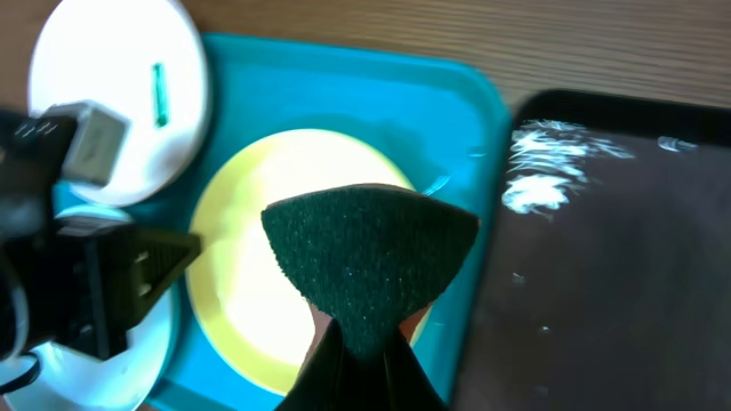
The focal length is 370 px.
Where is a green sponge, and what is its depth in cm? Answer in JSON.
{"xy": [371, 241], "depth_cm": 8.1}
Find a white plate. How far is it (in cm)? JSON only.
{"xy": [105, 39], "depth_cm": 32.7}
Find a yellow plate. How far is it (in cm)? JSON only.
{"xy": [249, 306], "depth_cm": 28.7}
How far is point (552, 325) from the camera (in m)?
0.230
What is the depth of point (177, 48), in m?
0.294
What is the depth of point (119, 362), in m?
0.311
